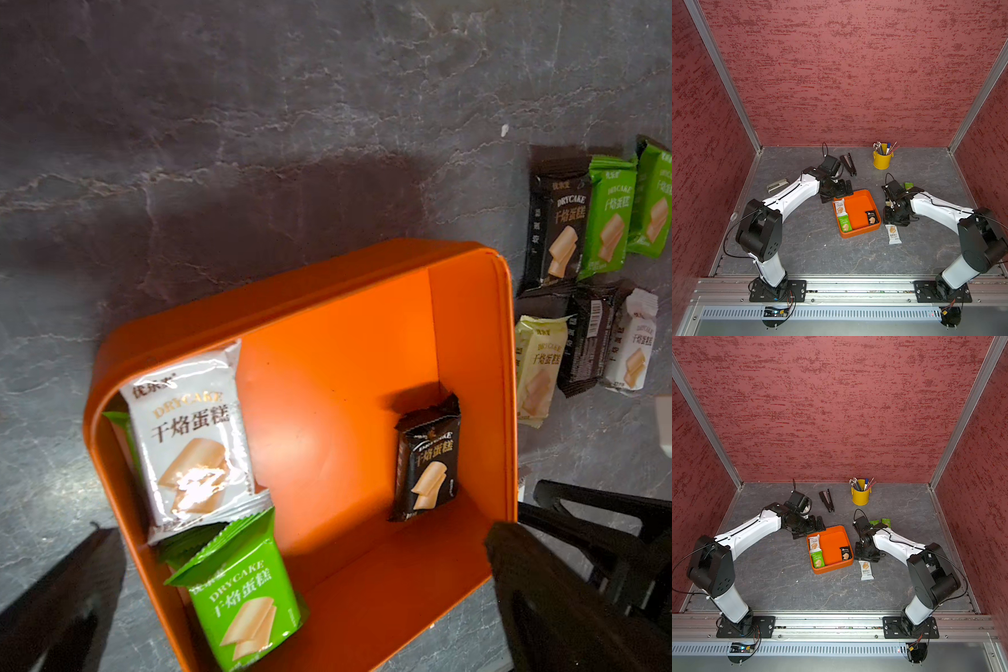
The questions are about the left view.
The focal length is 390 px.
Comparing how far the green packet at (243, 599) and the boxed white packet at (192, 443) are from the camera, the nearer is the boxed white packet.
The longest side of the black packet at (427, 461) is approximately 65 millimetres.
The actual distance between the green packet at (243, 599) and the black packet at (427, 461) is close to 125 millimetres.
